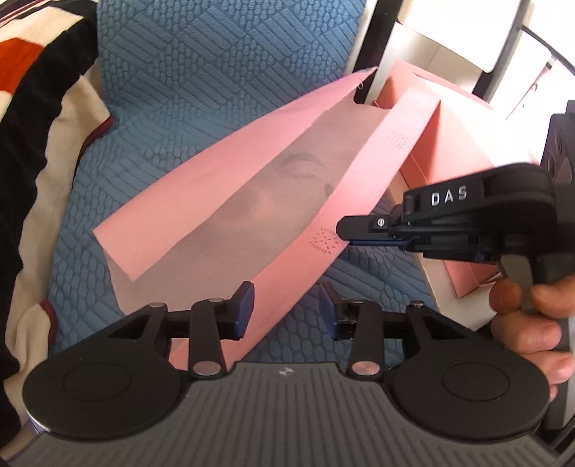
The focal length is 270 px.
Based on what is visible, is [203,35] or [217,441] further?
[203,35]

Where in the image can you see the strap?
[363,183]

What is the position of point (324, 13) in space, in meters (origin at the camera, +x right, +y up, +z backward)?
(0.043, 0.293, -0.281)

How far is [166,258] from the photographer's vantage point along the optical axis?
0.21 meters

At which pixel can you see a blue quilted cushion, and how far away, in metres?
(215, 72), 0.330 metres

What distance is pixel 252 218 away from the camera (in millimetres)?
256

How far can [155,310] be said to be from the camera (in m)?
0.09

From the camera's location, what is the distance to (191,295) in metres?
0.20

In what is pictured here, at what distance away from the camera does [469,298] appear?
28.7 centimetres

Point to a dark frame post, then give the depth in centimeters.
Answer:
(366,50), 33.8 centimeters

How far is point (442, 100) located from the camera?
0.952 ft

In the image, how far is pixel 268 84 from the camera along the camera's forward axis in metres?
0.36

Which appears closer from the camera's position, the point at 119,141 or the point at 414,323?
the point at 414,323

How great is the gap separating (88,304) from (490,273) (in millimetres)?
399

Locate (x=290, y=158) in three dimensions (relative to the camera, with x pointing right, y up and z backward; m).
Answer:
(-0.004, 0.077, -0.308)

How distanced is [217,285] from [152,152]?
0.18m

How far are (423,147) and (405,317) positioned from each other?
1.036 feet

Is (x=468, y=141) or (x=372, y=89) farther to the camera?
(x=372, y=89)

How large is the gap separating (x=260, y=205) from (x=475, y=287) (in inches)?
10.52

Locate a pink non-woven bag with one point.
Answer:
[230, 194]

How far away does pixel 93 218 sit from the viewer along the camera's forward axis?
0.689 feet
